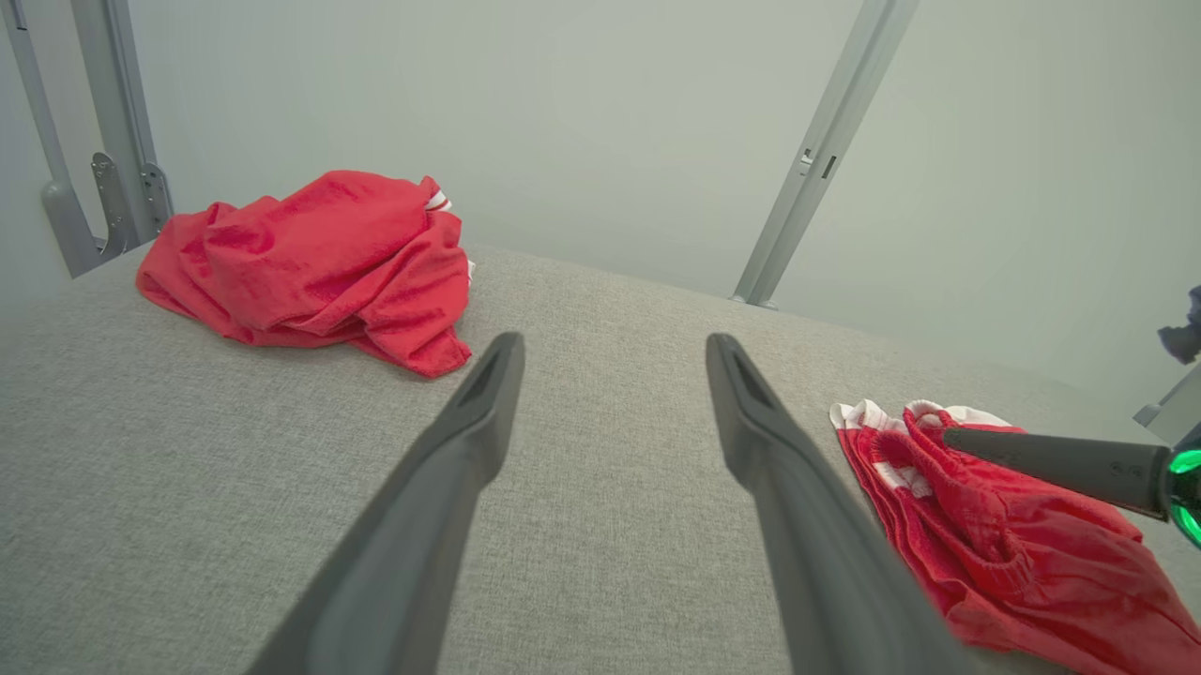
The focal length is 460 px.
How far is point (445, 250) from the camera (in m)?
0.281
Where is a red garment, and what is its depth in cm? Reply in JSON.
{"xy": [323, 268], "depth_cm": 24.5}
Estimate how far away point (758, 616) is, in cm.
20.0
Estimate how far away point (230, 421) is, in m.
0.217
